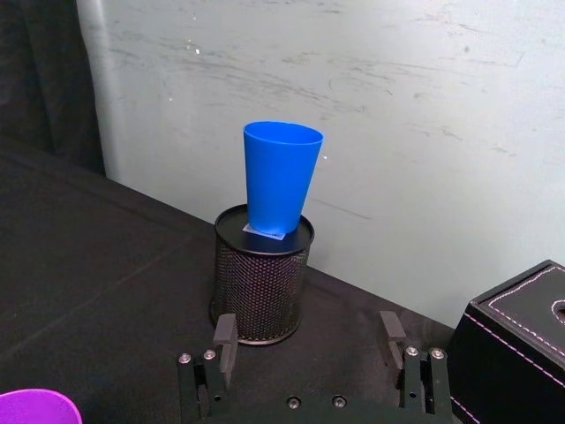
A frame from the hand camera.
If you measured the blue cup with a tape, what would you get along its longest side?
~3.9 inches.
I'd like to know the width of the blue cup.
~2.0 inches.
